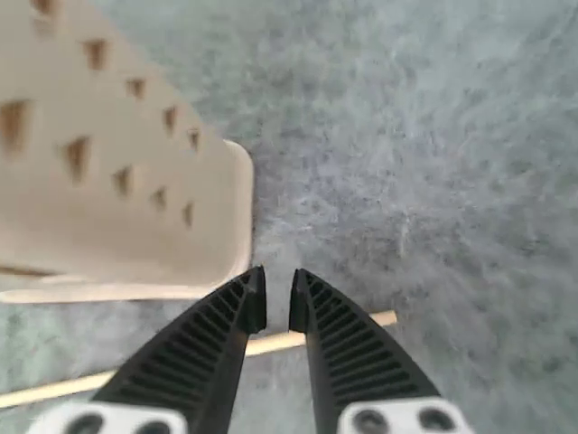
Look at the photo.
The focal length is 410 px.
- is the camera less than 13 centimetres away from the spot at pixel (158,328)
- No
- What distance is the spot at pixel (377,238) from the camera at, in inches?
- 6.3 inches
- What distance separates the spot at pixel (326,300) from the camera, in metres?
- 0.115 metres
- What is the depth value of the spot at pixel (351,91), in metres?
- 0.178 metres
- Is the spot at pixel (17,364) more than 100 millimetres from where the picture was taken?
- Yes
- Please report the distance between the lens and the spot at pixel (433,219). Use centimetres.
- 15.5 centimetres
